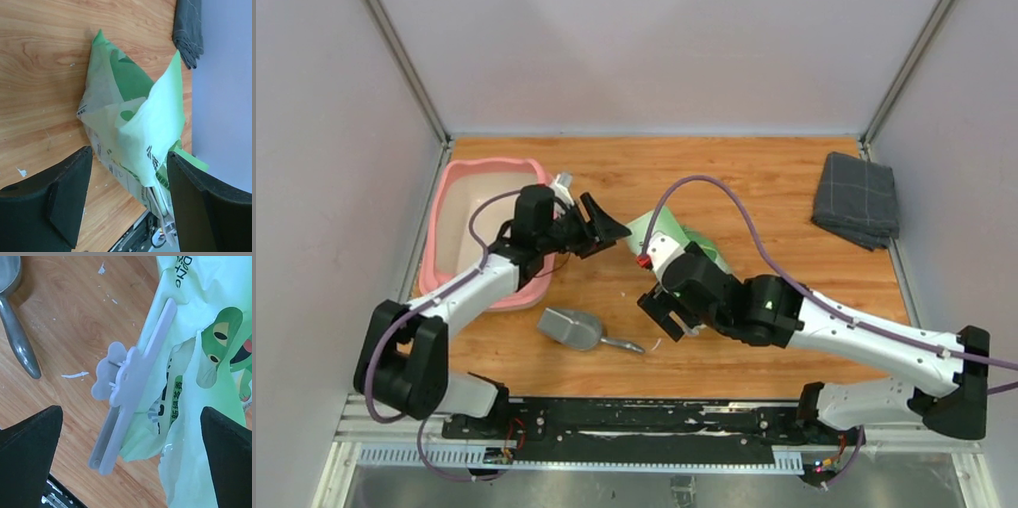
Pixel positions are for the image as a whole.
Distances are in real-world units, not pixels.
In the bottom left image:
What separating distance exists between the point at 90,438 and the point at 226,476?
255 millimetres

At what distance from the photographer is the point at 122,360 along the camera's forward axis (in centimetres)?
18.8

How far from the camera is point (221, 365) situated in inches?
9.31

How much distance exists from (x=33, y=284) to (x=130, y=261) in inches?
4.94

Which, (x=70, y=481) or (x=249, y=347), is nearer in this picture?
(x=249, y=347)

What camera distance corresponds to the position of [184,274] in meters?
0.205

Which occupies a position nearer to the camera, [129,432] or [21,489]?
[21,489]

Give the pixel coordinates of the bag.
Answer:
(224,288)

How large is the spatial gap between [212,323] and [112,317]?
0.152 metres

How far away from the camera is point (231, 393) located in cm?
23.5

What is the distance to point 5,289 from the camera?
276mm

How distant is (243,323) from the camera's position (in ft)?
0.690

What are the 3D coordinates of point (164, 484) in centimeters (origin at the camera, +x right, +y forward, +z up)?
(3.4, 22.8, -9.0)

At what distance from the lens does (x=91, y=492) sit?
1.146 ft

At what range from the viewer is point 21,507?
10.4 cm

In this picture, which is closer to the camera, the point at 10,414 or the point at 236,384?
the point at 236,384

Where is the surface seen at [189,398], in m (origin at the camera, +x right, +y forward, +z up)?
(0.056, 0.229, -0.015)

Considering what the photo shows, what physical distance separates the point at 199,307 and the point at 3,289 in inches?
7.92

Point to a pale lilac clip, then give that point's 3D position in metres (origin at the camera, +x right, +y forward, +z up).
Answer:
(130, 382), at (0.004, 0.190, 0.000)
